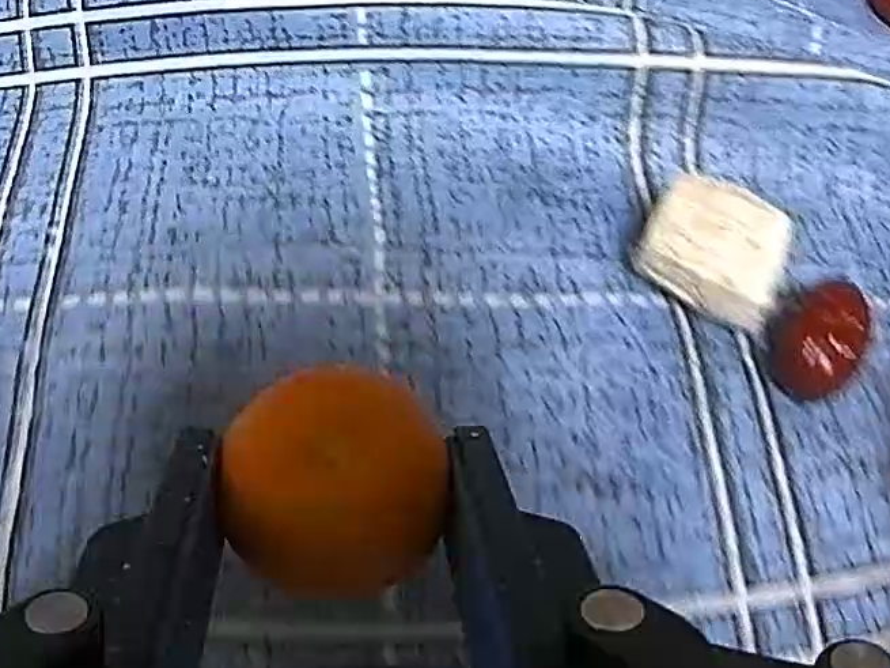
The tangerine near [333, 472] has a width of 3.1 centimetres.
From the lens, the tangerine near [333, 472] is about 10.5 centimetres away.
